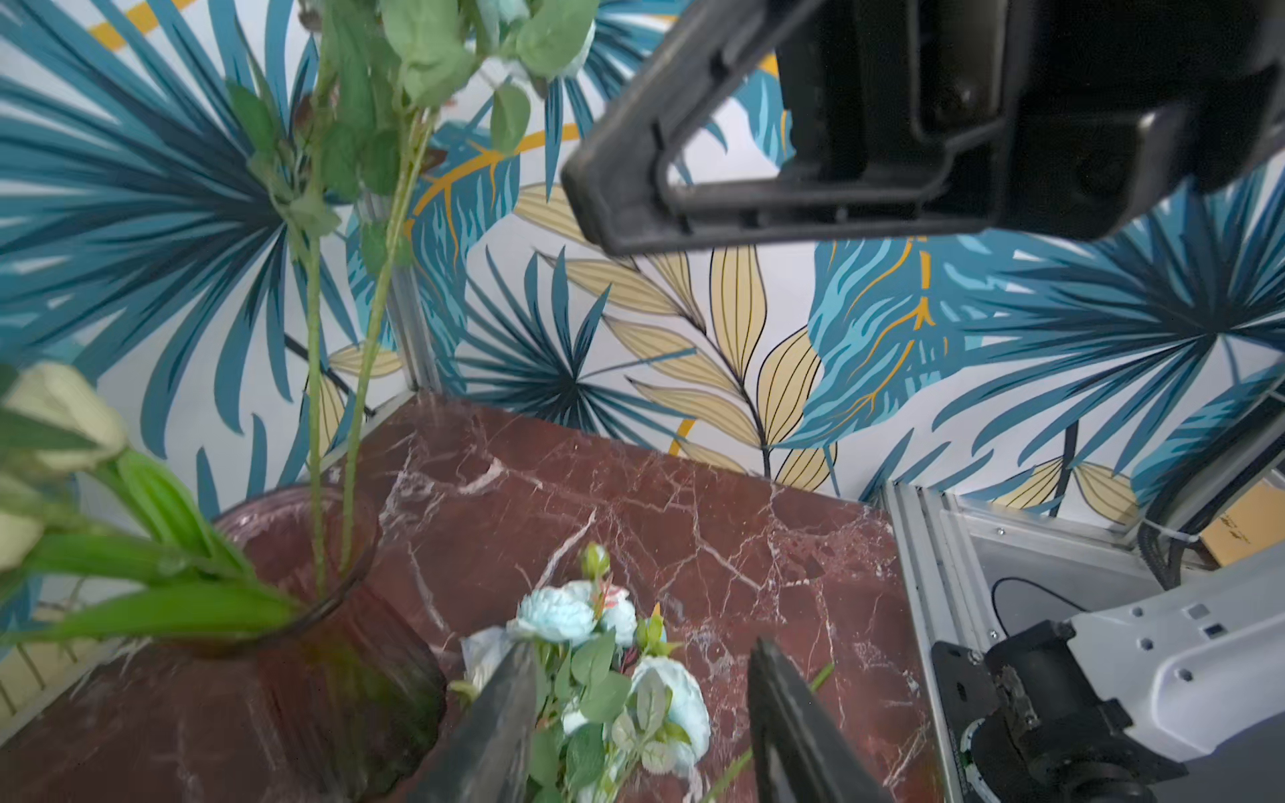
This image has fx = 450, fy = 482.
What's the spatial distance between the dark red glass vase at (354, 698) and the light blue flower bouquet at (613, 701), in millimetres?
174 mm
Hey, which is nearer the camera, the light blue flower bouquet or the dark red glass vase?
The dark red glass vase
